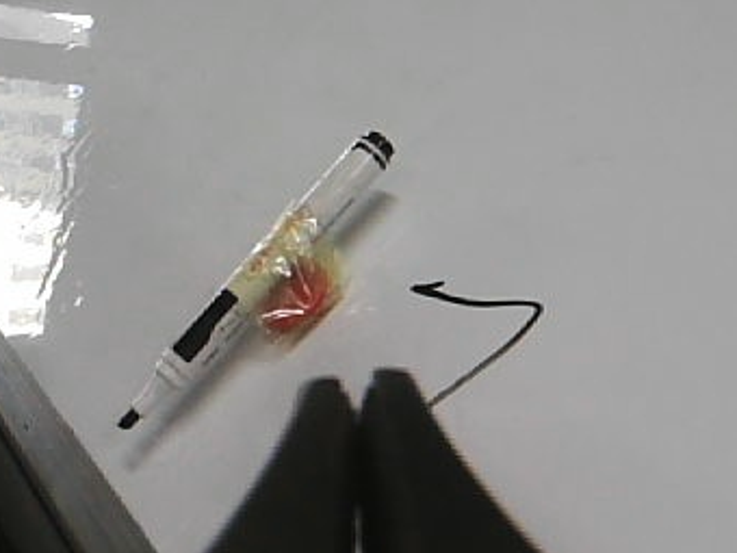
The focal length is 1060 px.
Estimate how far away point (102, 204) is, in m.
0.533
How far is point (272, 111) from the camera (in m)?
0.512
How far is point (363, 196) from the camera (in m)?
0.424
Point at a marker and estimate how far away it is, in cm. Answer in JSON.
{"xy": [343, 183], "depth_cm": 39.6}
